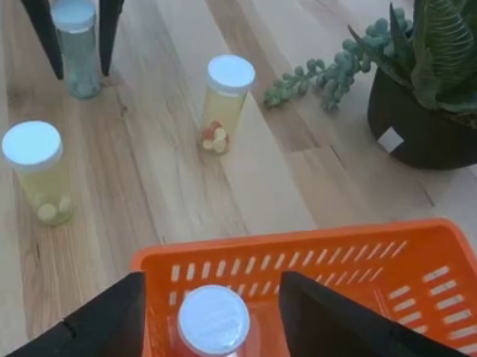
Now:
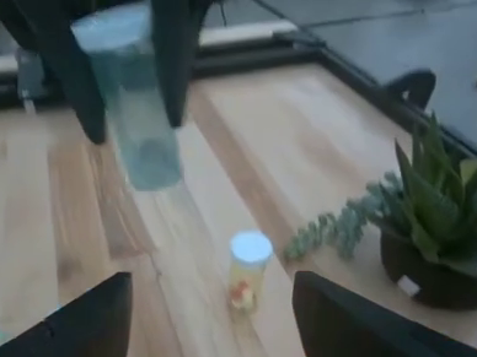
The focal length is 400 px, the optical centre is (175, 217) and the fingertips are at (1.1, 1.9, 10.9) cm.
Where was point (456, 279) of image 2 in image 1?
[445, 129]
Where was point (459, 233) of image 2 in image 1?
[467, 69]
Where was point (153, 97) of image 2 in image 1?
out of view
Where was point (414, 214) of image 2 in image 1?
[424, 42]
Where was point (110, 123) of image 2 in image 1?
out of view
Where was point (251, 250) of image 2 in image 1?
[230, 75]
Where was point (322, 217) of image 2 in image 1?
[311, 64]
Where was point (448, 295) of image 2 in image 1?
[430, 150]
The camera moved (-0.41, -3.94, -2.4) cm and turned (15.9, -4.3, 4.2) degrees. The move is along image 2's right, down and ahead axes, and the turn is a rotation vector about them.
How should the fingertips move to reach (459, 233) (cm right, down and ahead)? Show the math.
Match in image 1: (467, 69)
Lens distortion: small
Without the rotation = (467, 69) rotated by (-15.9, 4.3, -4.2) degrees = (485, 160)
Disparity in y = 160 - 233 = -73 px
Pixels from centre = 160 - 217 = -57 px
Depth = (focal length * move down - pixels from centre * move ahead) / disparity = (400 * (-3.94) - (-57) * (-2.4)) / (-73) = (-1576 - 136.8) / (-73) = -1712.8 / (-73) = 23.5 cm
Right of the camera ≈ 16.8 cm
Down from the camera ≈ 1.0 cm
From the fingertips = (right, down, depth) - fingertips = (16.8, 1.0, 23.5) - (1.1, 1.9, 10.9) = (15.7, -0.9, 12.6) cm
Would the fingertips close on that exact spot? no
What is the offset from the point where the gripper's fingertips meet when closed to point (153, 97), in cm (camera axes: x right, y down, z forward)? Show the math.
Match in image 1: out of view, so can't triangulate
Depth ≈ 13.6 cm
Right of the camera = (x - centre x) * depth / focal length = (153 - 175) * 13.6 / 400 = -0.7 cm
Down from the camera = (y - centre y) * depth / focal length = (97 - 217) * 13.6 / 400 = -4.1 cm
From the fingertips = (right, down, depth) - fingertips = (-0.7, -4.1, 13.6) - (1.1, 1.9, 10.9) = (-1.8, -6.0, 2.7) cm
Would the fingertips close on that exact spot? no
